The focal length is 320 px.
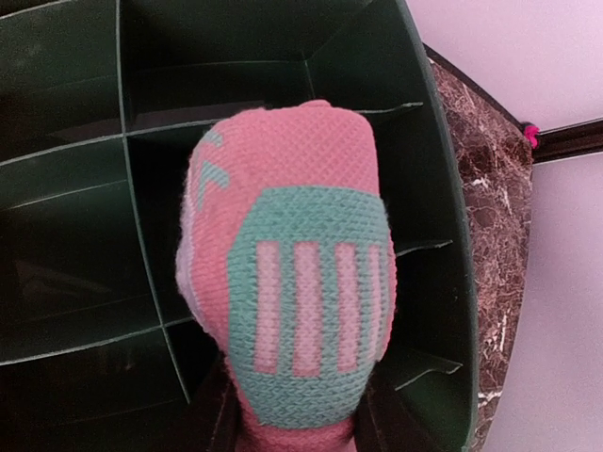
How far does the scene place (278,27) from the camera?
14.2cm

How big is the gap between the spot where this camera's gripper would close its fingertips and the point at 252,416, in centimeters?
2.9

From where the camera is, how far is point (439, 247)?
125 millimetres

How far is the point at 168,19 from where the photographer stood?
0.113 meters

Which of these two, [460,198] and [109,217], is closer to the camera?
[460,198]

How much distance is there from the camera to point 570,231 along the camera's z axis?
1.010ft

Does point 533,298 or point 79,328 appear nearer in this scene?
point 79,328

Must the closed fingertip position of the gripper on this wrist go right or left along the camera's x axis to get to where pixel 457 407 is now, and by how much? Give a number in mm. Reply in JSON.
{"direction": "right", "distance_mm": 79}

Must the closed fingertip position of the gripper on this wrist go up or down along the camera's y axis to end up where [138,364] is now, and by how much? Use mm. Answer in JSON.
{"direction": "down", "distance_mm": 41}

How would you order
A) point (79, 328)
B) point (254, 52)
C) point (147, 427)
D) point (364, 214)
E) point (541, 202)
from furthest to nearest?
point (541, 202)
point (254, 52)
point (147, 427)
point (79, 328)
point (364, 214)

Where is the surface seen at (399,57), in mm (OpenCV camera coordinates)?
(47, -74, 123)

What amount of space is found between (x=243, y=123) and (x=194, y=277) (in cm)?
3.2

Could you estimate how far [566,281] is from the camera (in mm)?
298

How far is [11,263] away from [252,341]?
149mm

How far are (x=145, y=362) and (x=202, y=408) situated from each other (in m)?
0.121

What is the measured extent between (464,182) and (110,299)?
0.268 meters

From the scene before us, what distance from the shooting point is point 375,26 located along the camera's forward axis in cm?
12.9

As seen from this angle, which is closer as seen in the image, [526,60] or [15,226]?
[15,226]

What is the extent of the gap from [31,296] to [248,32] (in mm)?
172

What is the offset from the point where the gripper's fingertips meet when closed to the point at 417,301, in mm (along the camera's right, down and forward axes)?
(59, 6, 62)

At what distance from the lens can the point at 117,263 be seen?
0.142 metres

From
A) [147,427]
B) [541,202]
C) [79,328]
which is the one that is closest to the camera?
[79,328]

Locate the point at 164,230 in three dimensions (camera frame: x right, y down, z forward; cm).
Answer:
(-6.2, 0.2, 14.9)

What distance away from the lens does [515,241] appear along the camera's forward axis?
28.0 cm

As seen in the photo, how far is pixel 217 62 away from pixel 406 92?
106 millimetres

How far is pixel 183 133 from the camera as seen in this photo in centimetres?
10.3

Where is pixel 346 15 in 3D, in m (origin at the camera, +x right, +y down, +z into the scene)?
(0.027, -0.106, 0.137)
